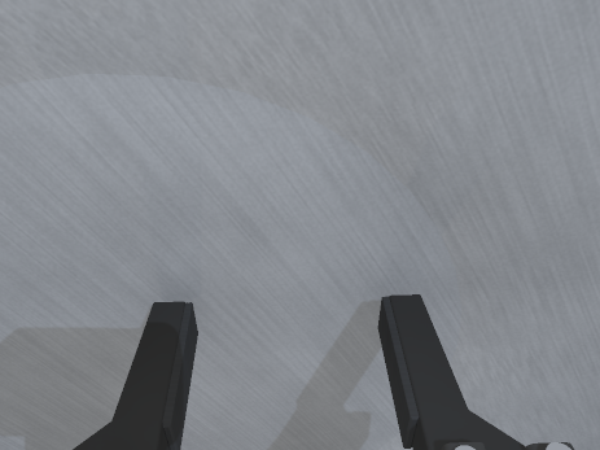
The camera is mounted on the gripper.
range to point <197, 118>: 94 mm
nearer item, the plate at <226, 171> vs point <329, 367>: the plate at <226, 171>
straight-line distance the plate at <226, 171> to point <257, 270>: 27 mm
